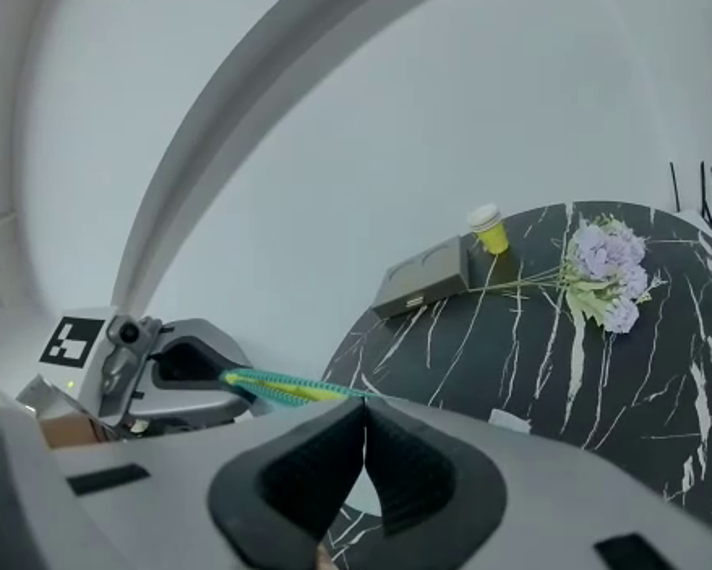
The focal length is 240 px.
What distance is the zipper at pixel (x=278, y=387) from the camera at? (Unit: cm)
Maybe 13.9 centimeters.

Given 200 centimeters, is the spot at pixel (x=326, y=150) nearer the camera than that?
Yes.

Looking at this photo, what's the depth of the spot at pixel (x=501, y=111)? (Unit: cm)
It's roughly 49.5 centimeters from the lens.

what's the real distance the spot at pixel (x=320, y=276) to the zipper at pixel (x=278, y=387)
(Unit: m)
Best guess: 0.729 meters.

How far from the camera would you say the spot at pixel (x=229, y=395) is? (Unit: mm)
Looks like 150 millimeters.

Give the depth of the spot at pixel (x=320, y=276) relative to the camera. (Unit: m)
Its depth is about 0.858 meters.

